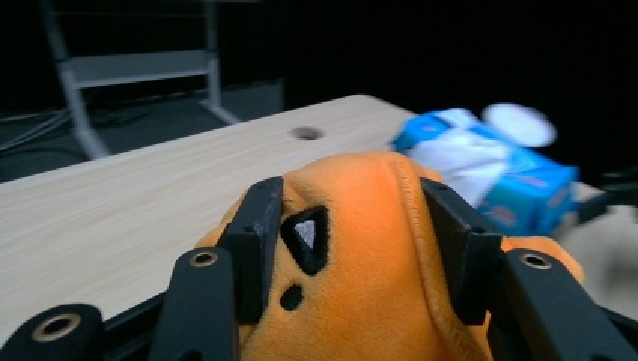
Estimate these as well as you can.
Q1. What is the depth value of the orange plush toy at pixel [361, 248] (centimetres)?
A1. The orange plush toy at pixel [361, 248] sits about 8.2cm away.

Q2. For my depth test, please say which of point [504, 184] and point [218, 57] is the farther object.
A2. It's point [218, 57].

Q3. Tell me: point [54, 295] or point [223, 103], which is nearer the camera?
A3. Point [54, 295], it seems.

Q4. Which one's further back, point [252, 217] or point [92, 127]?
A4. Point [92, 127] is further.

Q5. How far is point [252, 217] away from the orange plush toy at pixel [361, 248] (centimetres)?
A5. They're about 2.8cm apart.

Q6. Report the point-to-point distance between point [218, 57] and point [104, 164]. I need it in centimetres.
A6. Approximately 205.3cm.

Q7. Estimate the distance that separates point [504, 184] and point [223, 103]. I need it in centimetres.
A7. Best guess: 219.5cm.

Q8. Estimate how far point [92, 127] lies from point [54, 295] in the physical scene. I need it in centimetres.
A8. It comes to 192.2cm.

